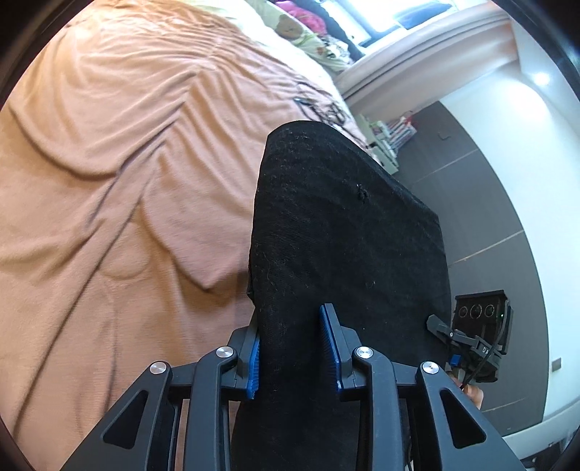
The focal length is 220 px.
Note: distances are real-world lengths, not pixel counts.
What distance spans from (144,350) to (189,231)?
0.110 metres

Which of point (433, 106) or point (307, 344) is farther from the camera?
point (433, 106)

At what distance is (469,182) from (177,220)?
66.50 inches

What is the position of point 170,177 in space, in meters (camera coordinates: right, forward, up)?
(-0.124, 0.193, 0.073)

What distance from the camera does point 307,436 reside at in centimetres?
9.0

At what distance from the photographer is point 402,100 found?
125.5cm

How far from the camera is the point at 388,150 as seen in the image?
4.540 feet

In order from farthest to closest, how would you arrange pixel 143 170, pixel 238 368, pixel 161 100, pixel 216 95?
pixel 216 95 → pixel 161 100 → pixel 143 170 → pixel 238 368

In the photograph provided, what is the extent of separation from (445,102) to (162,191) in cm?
210.7

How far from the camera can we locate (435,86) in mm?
1086

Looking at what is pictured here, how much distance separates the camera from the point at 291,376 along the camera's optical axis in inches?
3.82

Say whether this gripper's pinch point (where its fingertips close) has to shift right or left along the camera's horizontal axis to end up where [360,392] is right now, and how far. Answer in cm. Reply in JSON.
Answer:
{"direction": "right", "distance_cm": 2.4}

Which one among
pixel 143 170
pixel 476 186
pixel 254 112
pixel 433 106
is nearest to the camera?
pixel 143 170

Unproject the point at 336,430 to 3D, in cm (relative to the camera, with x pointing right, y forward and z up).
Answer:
(2.6, 9.8, -10.8)

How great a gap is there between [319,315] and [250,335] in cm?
4.2

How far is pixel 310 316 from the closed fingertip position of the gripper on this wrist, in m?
0.020

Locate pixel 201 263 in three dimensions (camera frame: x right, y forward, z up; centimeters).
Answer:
(-7.8, 18.0, -1.2)

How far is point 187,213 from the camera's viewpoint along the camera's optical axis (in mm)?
194

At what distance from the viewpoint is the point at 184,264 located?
0.169m

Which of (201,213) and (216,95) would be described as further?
(216,95)

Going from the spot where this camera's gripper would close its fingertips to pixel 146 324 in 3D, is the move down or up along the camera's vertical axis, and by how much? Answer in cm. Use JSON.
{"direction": "down", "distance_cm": 2.2}

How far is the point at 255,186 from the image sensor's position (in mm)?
271

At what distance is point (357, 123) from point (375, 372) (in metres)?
1.677

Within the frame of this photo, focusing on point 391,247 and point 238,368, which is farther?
point 391,247

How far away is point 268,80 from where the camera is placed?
423 millimetres

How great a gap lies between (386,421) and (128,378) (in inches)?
6.37

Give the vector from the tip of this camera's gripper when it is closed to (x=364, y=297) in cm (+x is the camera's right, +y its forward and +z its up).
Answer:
(5.1, 1.8, 0.0)
